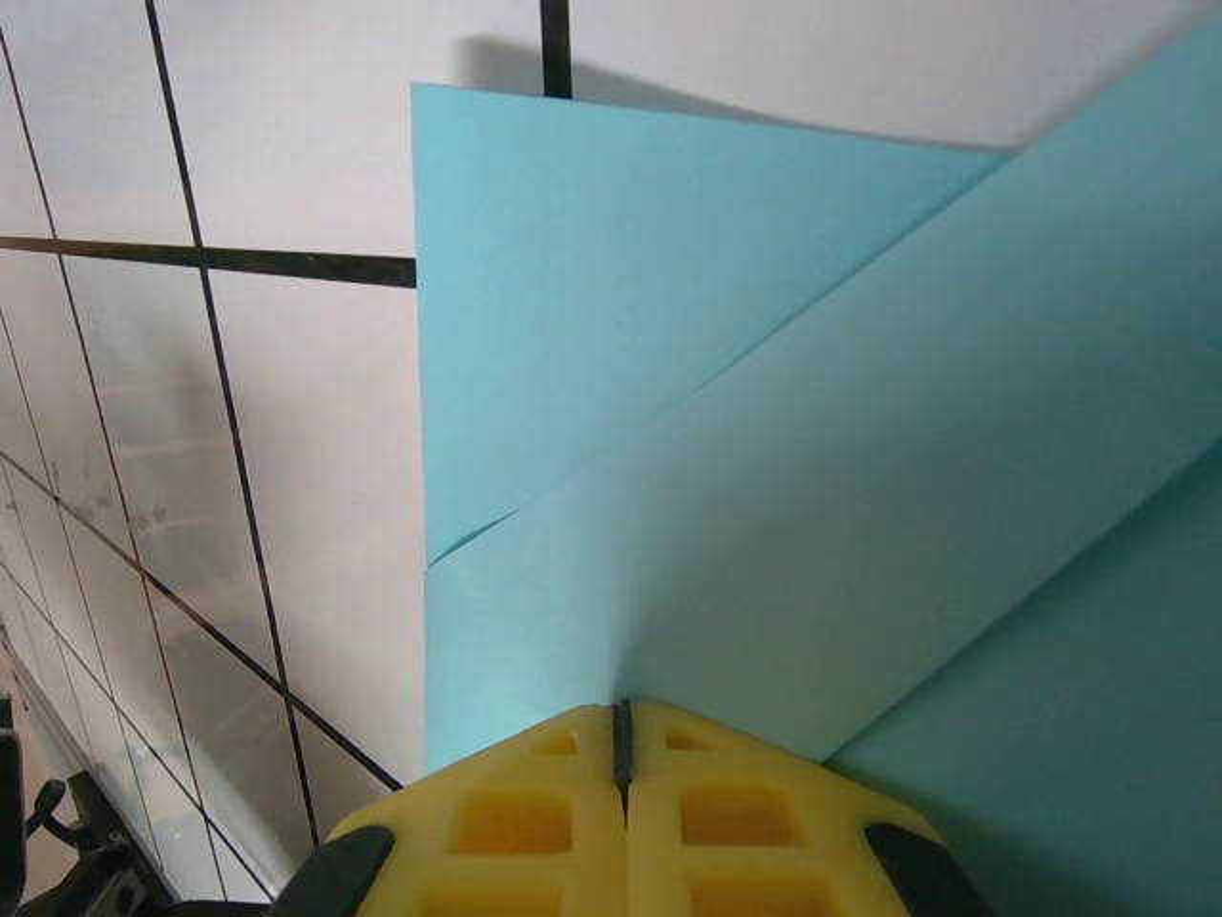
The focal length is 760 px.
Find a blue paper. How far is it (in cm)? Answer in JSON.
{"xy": [808, 535], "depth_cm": 7.0}
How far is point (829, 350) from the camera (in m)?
0.063
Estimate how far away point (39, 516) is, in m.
0.340
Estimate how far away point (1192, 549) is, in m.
0.050
